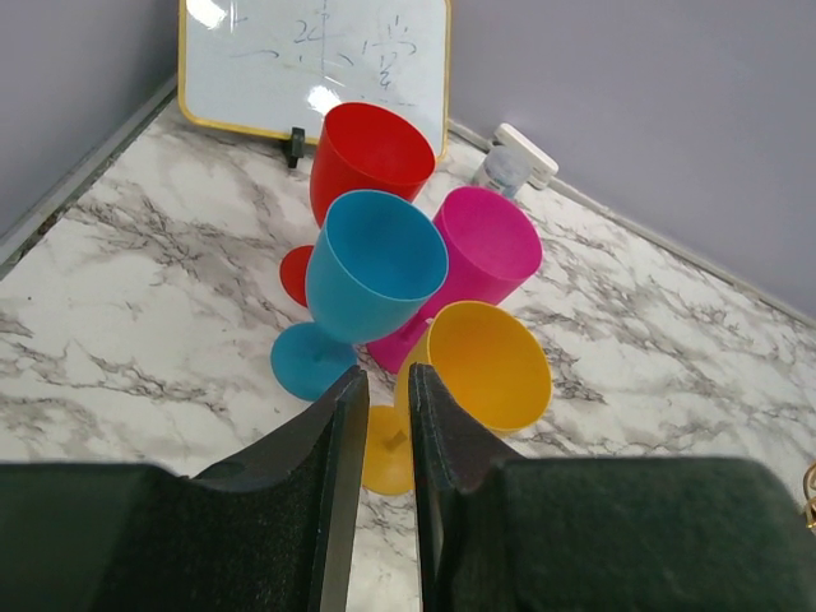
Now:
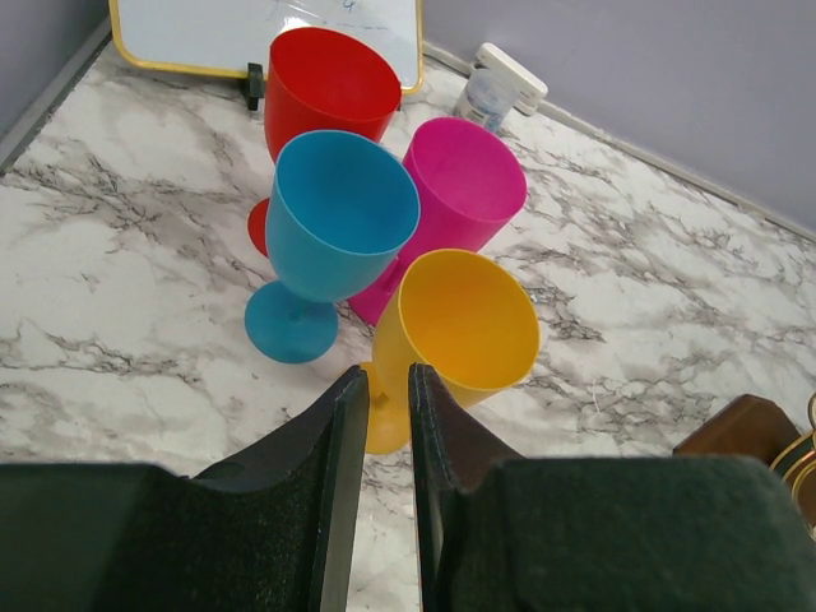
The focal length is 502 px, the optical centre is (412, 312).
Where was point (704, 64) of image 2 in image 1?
[701, 155]
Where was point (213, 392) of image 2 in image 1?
[237, 422]
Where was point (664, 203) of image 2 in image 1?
[664, 278]
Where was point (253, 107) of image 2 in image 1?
[292, 165]
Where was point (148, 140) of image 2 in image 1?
[196, 188]
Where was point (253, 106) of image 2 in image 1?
[292, 164]
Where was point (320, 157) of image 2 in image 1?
[362, 213]
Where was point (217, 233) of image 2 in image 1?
[251, 275]
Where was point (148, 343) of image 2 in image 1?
[181, 371]
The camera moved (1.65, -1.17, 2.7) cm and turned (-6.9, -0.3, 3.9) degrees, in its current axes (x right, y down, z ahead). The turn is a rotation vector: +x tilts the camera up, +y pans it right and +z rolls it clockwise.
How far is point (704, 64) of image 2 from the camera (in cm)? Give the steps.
Match in image 1: (701, 155)
Lens distortion: small
Without the rotation = (701, 155) rotated by (6.9, 0.3, -3.9) degrees = (705, 64)
Parallax in x = 705 - 704 = 1 px, too small to triangulate
Depth ≈ 63.1 cm
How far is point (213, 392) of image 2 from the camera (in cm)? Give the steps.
Match in image 1: (237, 422)
Lens distortion: small
Without the rotation = (237, 422) rotated by (6.9, 0.3, -3.9) degrees = (249, 371)
Parallax in x = 249 - 213 = 36 px
Pixels from centre = 249 - 412 = -163 px
Depth = (focal length × move right - pixels from centre × move ahead) / parallax = (502 × 1.65 - (-163) × 2.7) / 36 = (828.3 - (-440.1)) / 36 = 1268.4 / 36 = 35.2 cm
